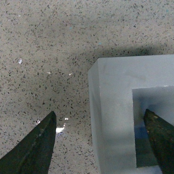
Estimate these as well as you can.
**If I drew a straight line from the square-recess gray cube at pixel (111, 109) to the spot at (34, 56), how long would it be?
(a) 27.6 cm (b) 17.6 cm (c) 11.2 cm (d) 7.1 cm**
(c)

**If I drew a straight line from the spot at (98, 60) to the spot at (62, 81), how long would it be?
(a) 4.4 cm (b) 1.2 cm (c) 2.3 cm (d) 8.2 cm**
(d)

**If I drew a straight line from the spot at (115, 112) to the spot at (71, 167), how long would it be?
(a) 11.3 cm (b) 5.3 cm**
(a)

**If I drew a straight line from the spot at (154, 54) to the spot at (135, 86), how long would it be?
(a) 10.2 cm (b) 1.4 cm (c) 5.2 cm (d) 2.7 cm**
(a)

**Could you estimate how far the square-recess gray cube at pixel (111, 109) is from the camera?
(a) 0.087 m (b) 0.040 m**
(a)

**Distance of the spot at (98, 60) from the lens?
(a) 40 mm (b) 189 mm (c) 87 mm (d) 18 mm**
(c)

